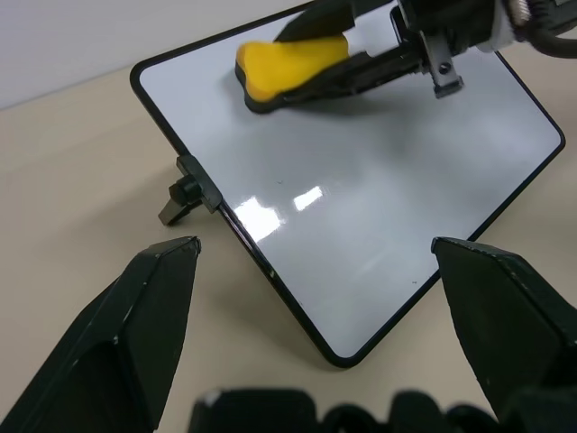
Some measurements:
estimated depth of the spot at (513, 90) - 29 cm
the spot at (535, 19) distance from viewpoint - 16 cm
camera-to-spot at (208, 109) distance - 19 cm
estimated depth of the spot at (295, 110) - 21 cm
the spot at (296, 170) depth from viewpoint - 20 cm
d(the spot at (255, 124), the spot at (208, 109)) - 3 cm
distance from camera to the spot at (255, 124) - 20 cm
